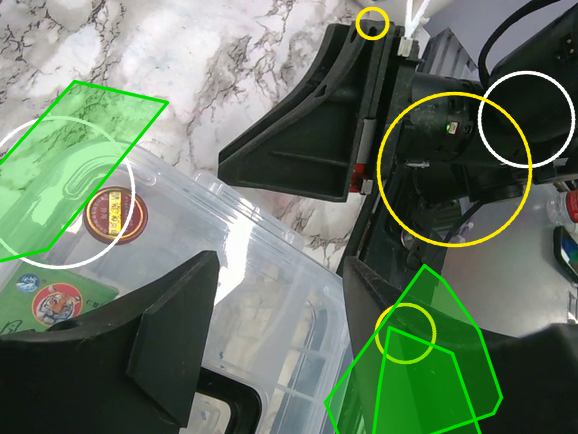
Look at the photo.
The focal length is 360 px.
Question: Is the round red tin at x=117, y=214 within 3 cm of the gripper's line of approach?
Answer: No

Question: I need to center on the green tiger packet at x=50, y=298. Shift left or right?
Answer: left

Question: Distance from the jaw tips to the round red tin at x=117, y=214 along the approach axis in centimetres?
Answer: 1.3

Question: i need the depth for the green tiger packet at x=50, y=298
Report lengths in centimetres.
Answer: 12.3

